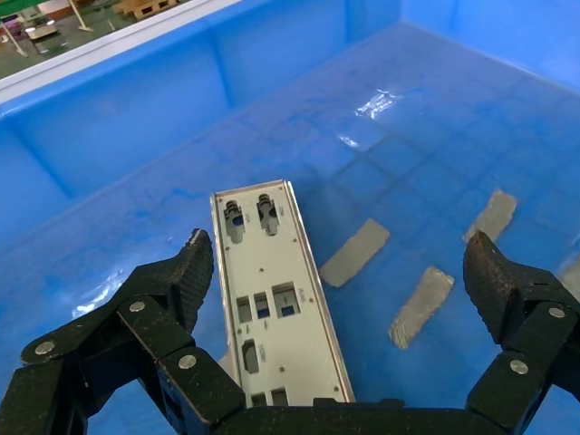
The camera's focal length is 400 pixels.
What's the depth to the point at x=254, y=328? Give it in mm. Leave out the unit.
181
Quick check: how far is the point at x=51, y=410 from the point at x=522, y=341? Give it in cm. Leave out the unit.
10.4
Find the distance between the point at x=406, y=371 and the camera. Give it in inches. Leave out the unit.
7.0
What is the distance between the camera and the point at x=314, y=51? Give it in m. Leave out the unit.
0.330
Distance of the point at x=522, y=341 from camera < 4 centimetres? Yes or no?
no
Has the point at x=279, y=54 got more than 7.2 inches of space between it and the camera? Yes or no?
yes
